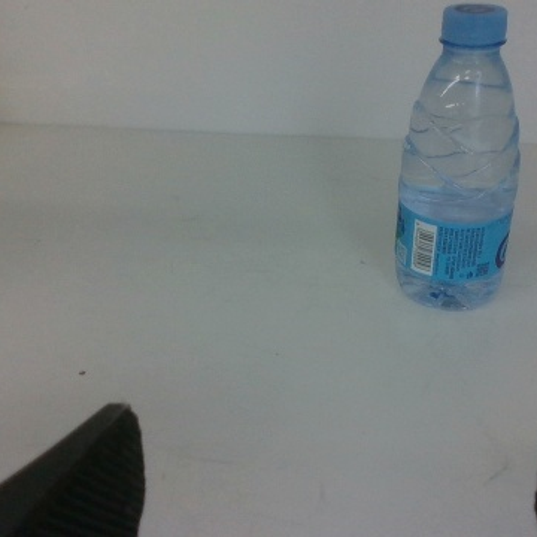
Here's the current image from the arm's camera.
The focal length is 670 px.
- Which way, up or down in the wrist camera picture, should the jaws move so they point straight at the bottle at pixel (460,149)?
= up
- Can you tell how far the bottle at pixel (460,149) is from the camera? Answer in centimetres. Number only.
= 33.3
- Relative to my fingertips, how far to the side is the bottle at pixel (460,149)? Answer in centimetres.
= right 6.7
